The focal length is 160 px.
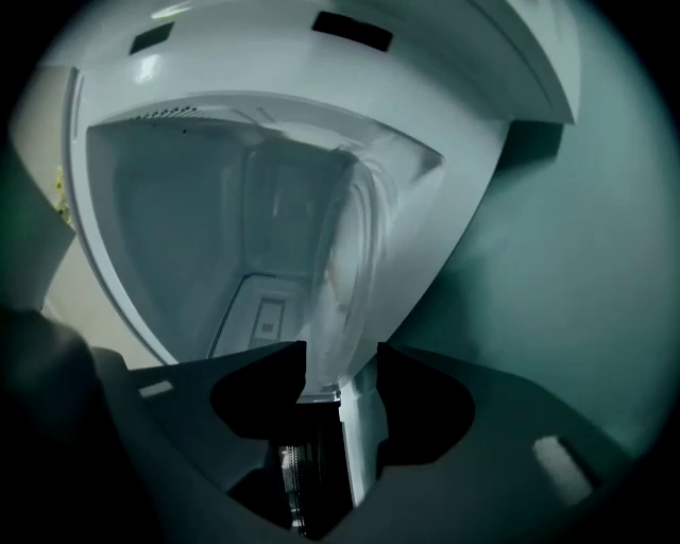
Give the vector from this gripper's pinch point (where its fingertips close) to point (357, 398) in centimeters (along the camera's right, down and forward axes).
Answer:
(2.9, 12.2, 6.5)

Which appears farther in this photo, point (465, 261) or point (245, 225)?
point (245, 225)

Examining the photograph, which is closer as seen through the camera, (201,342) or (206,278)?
(201,342)

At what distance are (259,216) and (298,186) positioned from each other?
9.8 cm

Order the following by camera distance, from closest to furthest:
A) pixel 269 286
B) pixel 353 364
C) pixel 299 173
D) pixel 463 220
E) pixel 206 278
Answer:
1. pixel 463 220
2. pixel 353 364
3. pixel 206 278
4. pixel 299 173
5. pixel 269 286

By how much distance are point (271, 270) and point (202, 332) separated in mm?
213

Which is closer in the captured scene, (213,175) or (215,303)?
(213,175)

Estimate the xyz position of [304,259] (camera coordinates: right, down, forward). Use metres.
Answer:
(-0.086, -0.012, 0.374)

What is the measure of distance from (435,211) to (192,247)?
25.0 cm

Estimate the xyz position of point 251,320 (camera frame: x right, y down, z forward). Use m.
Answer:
(-0.177, 0.110, 0.284)

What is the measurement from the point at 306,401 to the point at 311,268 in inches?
10.94

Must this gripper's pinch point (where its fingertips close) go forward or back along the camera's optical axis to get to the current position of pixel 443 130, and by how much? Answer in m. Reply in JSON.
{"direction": "back", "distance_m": 0.062}

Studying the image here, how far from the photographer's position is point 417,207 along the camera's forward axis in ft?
0.229

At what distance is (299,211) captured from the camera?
30.7 centimetres

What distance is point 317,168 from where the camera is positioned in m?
0.260

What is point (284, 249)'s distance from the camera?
349mm

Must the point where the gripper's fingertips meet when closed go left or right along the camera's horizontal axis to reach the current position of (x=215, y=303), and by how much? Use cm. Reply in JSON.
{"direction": "left", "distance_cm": 20.5}

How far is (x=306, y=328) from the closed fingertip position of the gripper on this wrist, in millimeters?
200

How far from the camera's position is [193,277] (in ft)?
0.552

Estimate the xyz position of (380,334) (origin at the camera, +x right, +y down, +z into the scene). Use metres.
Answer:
(0.031, 0.053, 0.114)

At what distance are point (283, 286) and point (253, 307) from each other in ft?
0.285

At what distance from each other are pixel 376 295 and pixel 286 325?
0.264 metres

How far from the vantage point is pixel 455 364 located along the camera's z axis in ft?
0.170

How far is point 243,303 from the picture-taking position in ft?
0.983

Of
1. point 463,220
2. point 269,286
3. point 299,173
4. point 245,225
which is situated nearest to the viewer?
point 463,220

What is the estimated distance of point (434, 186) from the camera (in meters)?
0.061

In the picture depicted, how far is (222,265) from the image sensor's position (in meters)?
0.251
